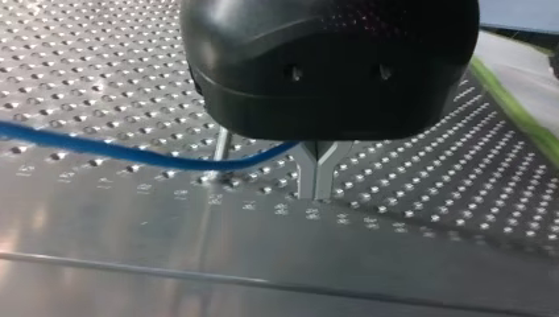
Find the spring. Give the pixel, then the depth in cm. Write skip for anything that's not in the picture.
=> skip
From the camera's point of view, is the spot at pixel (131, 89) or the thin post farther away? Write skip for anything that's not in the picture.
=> spot at pixel (131, 89)
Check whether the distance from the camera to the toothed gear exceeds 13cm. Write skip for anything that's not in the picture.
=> skip
